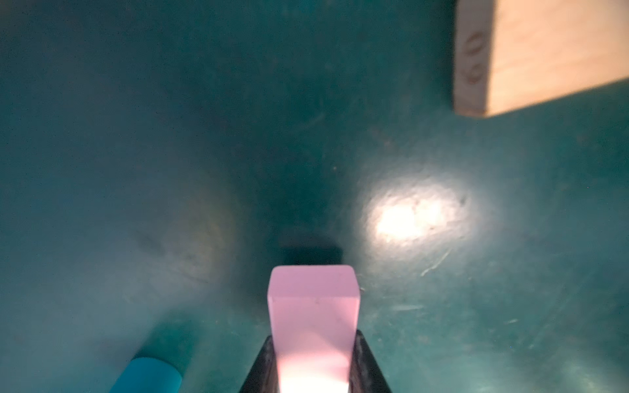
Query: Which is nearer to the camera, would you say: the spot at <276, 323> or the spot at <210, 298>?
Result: spot at <276, 323>
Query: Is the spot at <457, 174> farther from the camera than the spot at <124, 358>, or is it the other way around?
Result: spot at <124, 358>
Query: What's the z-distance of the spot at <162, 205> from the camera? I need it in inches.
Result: 3.2
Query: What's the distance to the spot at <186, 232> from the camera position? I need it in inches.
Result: 3.4
